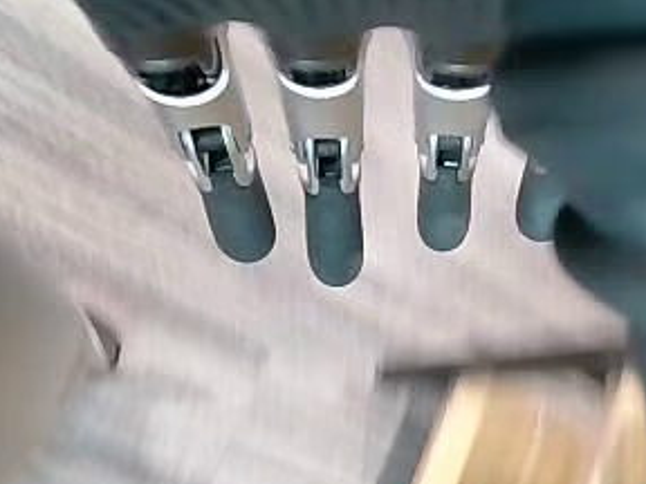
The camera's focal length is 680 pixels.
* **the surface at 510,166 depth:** 70 centimetres
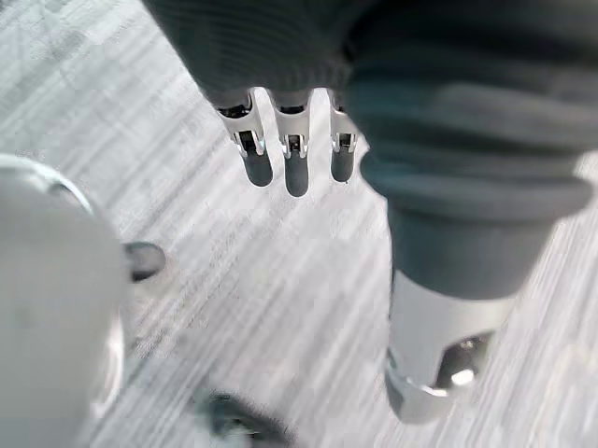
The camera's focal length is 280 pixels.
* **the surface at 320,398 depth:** 55 centimetres
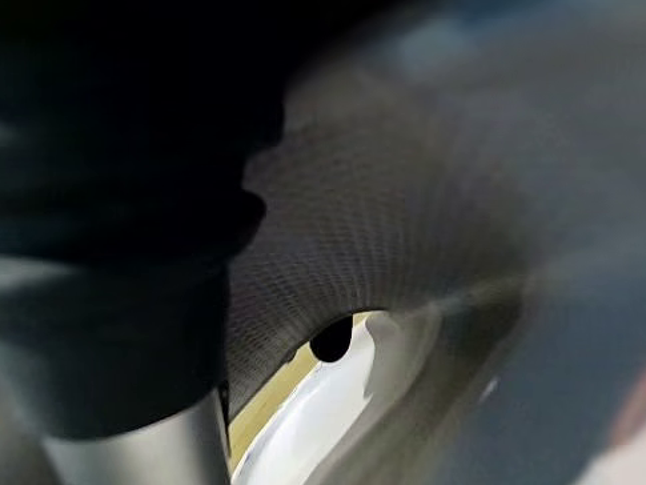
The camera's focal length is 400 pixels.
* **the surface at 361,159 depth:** 8 centimetres
